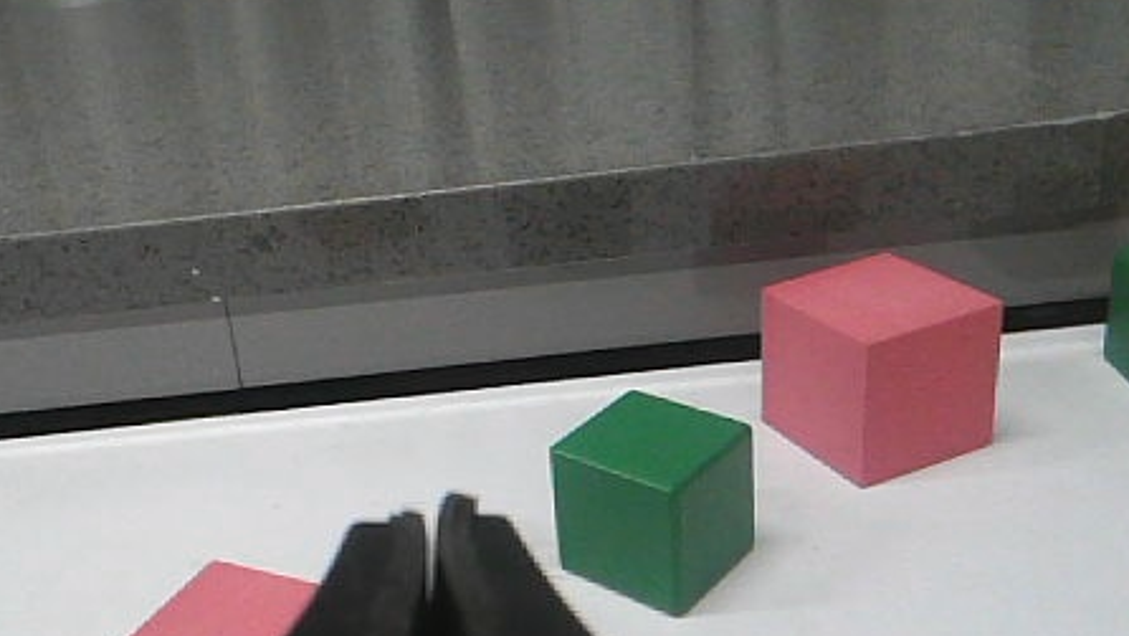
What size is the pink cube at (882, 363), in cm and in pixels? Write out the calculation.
Actual size ≈ 9.0 cm
Edges: (882, 254), (882, 480)
Size in pixels = 480 - 254 = 226 px
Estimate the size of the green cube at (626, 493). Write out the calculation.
Actual size ≈ 7.1 cm
Edges: (553, 472), (752, 531)
Size in pixels = sqrt((752 - 553)^2 + (531 - 472)^2) = 208 px
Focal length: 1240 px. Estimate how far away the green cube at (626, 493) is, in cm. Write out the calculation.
Distance = focal length * actual size / size in pixels = 1240 * 7.1 / 208 = 42.3 cm
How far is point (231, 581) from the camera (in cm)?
35.0
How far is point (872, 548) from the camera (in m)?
0.42
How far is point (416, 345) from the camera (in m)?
0.56
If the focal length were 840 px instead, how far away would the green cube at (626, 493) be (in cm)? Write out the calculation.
Distance = focal length * actual size / size in pixels = 840 * 7.1 / 208 = 28.7 cm
